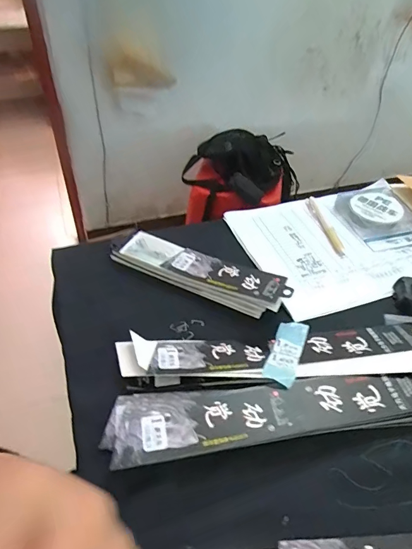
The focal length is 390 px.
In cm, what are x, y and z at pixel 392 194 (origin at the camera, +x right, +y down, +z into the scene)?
(28.4, -12.3, 59.2)

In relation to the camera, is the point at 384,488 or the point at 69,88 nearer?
the point at 384,488

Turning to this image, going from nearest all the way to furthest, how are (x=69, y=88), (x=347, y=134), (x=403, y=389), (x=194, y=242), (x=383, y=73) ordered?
1. (x=403, y=389)
2. (x=194, y=242)
3. (x=69, y=88)
4. (x=383, y=73)
5. (x=347, y=134)

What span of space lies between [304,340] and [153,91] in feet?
2.753

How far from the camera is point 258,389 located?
1.192ft

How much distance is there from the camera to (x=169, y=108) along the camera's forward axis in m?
1.119

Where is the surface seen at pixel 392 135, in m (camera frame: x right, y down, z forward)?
(0.742, -0.553, 1.542)

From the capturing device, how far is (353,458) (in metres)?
0.327

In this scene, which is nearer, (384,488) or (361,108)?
(384,488)

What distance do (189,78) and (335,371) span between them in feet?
2.965

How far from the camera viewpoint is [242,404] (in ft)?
1.151

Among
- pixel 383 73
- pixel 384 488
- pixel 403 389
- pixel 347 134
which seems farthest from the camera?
pixel 347 134

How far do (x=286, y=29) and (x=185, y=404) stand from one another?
3.507 ft

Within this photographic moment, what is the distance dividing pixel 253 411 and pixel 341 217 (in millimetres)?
349

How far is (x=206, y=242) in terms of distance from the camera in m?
0.575

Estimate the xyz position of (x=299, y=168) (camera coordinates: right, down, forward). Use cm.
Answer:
(36.6, -41.6, 152.6)

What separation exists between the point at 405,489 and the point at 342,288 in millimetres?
234

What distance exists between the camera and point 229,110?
4.150 feet

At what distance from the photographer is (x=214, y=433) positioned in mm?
334

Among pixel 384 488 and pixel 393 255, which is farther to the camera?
pixel 393 255

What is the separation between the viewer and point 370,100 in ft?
4.569

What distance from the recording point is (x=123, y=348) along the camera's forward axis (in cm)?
40.0

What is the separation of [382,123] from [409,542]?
150.9 cm
